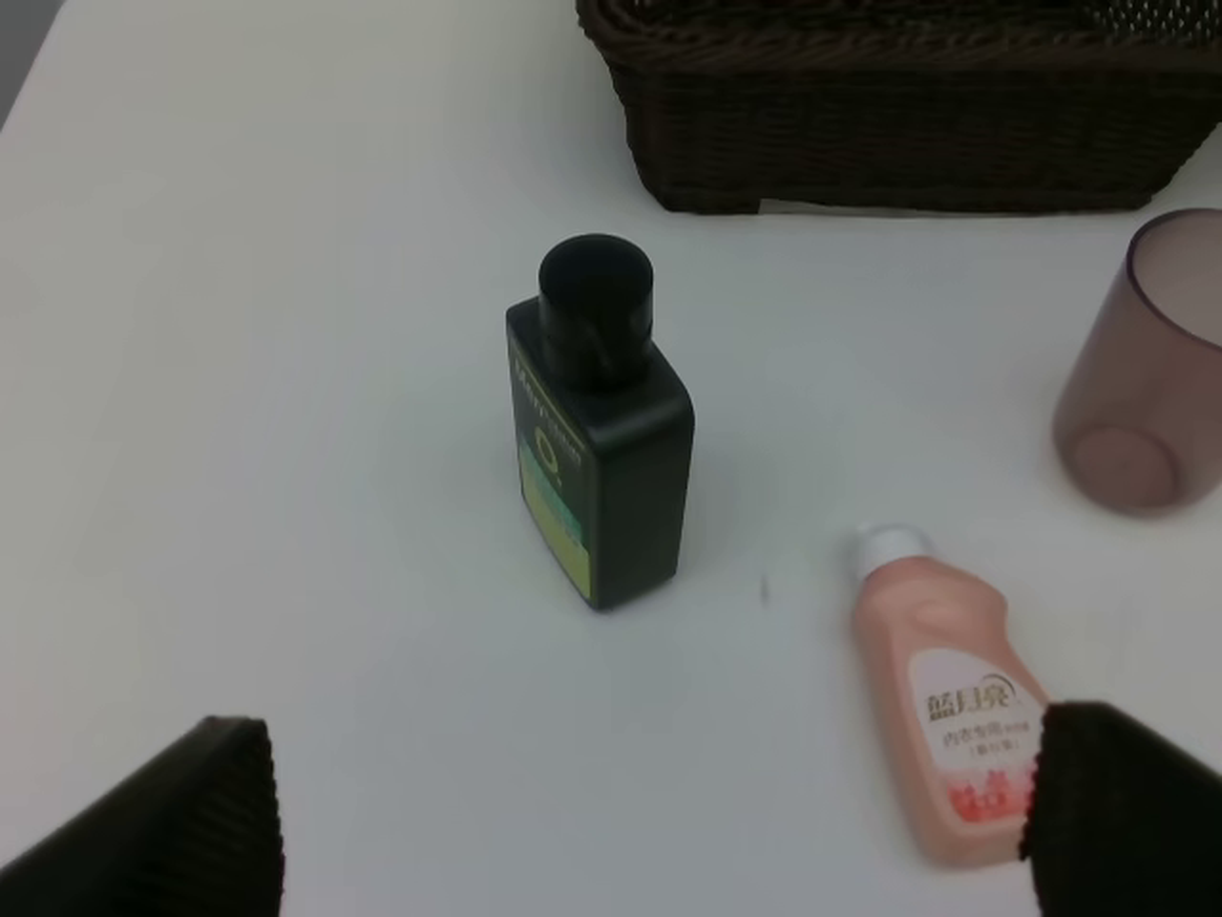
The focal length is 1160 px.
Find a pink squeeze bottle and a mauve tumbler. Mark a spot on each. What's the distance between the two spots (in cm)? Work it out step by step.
Pink squeeze bottle: pixel (961, 705), depth ~ 36.8 cm
Mauve tumbler: pixel (1138, 415), depth ~ 40.5 cm
Offset in the image plane ~ 11.7 cm
Depth offset = 40.5 - 36.8 = 3.7 cm
Straight-line distance = sqrt(offset in the image plane**2 + depth offset**2) = sqrt(11.7**2 + 3.7**2) = 12.3 cm
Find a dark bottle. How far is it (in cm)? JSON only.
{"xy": [604, 419], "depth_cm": 34.1}
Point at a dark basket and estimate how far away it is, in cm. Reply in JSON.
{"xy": [986, 106], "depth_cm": 48.3}
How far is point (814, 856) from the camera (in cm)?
37.3
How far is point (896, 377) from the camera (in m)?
0.492
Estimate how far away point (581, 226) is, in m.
0.543
